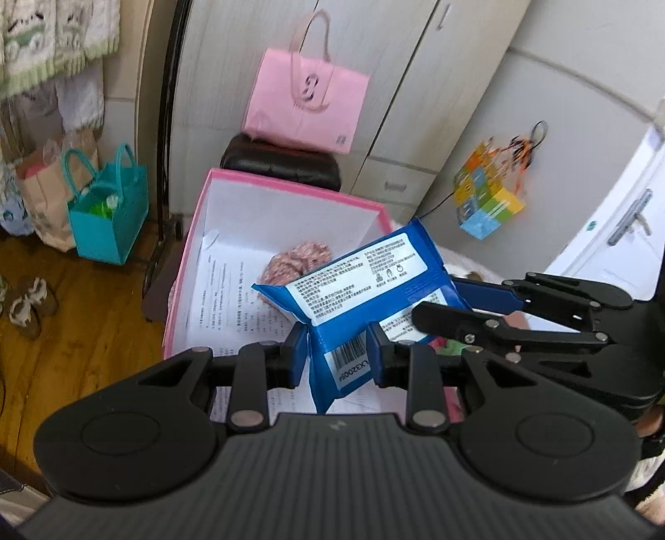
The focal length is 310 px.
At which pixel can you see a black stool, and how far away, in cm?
(283, 166), 83.7 cm

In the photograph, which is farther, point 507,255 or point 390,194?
point 390,194

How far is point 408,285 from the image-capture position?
0.178m

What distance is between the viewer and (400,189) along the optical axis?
126.7 centimetres

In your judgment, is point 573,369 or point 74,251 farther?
point 74,251

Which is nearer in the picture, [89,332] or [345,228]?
[345,228]

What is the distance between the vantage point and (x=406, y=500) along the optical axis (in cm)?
3.7

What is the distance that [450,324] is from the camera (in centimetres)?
15.1

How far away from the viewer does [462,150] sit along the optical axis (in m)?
1.130

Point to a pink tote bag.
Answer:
(308, 100)

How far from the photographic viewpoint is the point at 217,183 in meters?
0.306

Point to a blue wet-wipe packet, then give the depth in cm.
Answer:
(353, 283), 17.1 cm

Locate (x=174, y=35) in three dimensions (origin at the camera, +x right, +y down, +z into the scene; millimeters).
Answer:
(-355, -487, 482)

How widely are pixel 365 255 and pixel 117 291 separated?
42.76 inches

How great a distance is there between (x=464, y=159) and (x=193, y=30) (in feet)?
3.503

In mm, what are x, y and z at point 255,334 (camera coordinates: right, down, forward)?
(-83, 80, 308)

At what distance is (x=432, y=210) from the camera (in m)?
1.295

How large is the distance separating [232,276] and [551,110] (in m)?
1.001

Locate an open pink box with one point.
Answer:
(183, 291)

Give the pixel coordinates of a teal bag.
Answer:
(108, 212)

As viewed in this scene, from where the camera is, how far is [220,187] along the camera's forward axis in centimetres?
30.9

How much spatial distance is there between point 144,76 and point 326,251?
3.204 ft
